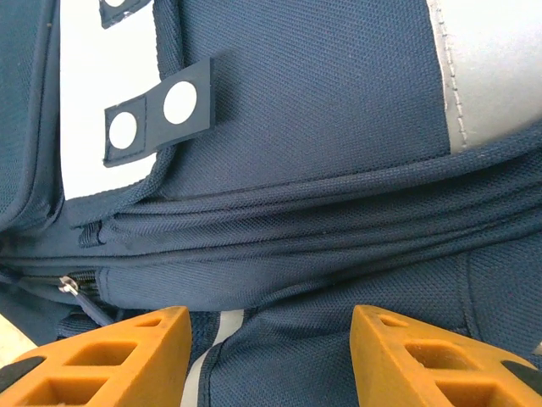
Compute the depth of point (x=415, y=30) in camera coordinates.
Around 0.082 m.

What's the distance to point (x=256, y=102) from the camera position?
Around 0.104 m.

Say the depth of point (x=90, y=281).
Around 0.160 m.

